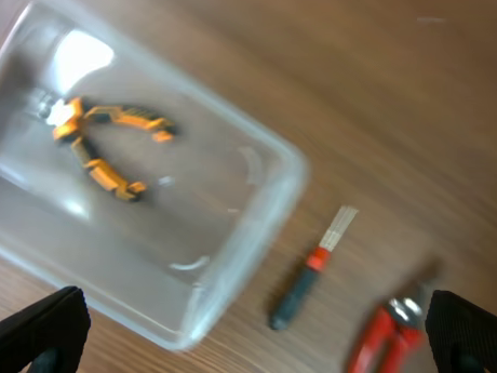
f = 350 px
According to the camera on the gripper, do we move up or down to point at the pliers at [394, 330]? Down
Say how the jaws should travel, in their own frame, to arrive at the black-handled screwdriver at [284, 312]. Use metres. Right 0.025 meters, down 0.202 meters and forward 0.194 meters
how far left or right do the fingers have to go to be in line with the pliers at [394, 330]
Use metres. Right 0.143 meters
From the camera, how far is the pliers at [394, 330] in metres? About 0.368 meters
